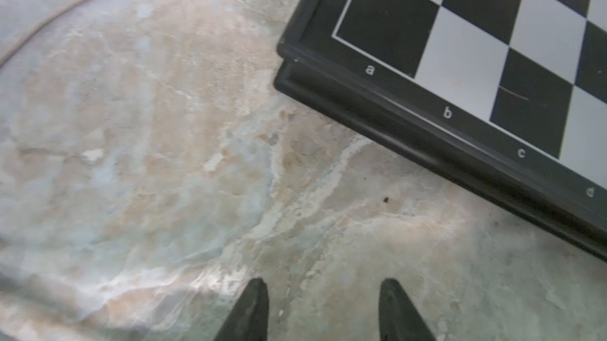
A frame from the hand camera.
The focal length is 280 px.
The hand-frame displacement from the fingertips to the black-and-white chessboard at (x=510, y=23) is 3.5 inches right, 2.8 inches up and 3.1 inches forward.
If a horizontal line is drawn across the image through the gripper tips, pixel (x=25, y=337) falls below it.
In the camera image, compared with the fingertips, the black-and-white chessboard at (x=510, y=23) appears higher.
